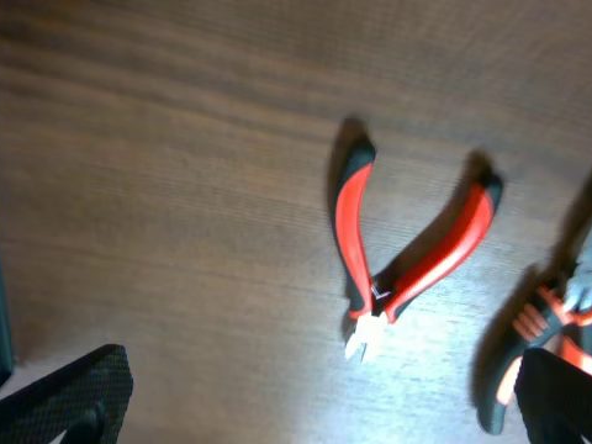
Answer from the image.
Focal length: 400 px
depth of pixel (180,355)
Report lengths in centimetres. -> 21.3 cm
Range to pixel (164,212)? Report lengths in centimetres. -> 17.9 cm
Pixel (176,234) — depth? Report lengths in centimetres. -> 18.3 cm
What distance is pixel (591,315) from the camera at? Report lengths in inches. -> 6.9 in
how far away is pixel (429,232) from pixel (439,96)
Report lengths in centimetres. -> 5.9 cm
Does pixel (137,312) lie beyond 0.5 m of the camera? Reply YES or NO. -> NO
